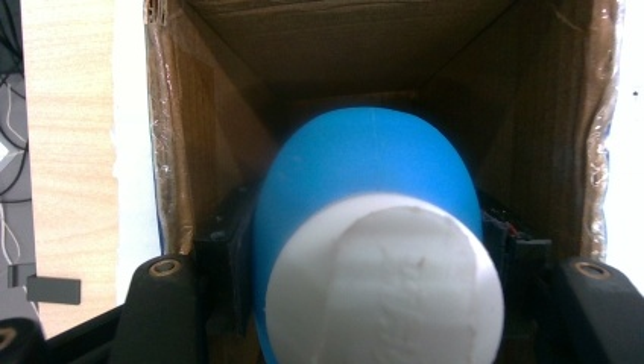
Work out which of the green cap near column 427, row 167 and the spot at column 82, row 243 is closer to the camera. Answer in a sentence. I can't answer that: there isn't a green cap in the photo.
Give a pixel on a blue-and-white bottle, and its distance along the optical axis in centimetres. column 372, row 251, 6 cm
